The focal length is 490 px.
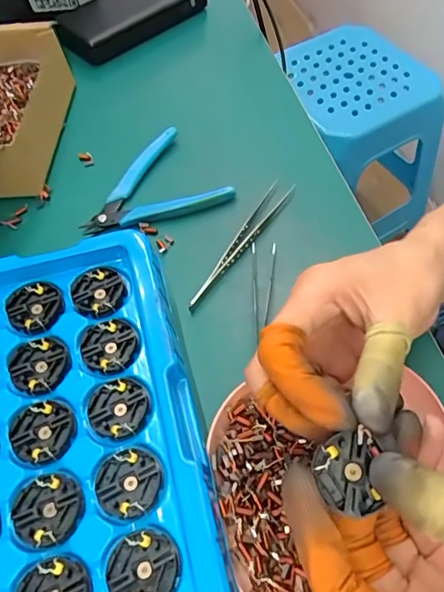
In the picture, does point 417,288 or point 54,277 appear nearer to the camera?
point 417,288

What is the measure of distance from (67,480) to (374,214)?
1.234 metres

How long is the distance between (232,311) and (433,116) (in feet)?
2.415

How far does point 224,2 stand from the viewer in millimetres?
528

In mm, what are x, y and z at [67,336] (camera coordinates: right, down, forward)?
(-88, 23, 288)

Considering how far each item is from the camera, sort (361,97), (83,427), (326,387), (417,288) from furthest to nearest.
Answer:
(361,97) > (83,427) > (417,288) > (326,387)

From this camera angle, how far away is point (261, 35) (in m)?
0.509

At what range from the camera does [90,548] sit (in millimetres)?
232

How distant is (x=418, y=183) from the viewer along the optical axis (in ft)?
3.242

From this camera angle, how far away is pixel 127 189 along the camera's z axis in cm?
39.3

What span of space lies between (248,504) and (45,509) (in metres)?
0.100

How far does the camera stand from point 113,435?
0.256 m

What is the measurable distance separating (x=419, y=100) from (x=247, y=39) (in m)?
0.453

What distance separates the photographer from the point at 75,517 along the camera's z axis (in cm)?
23.8

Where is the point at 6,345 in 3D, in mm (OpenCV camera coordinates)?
(-121, 28, 287)

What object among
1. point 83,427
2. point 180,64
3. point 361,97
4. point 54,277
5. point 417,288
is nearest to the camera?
point 417,288

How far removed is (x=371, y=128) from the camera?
0.804m

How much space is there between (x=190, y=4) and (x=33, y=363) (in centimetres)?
41.2

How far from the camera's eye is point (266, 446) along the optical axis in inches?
10.74

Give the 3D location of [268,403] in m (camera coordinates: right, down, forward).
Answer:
(0.021, 0.048, 0.220)

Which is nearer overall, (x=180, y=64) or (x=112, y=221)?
(x=112, y=221)

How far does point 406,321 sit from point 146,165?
26.6 centimetres

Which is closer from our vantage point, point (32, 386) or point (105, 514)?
point (105, 514)
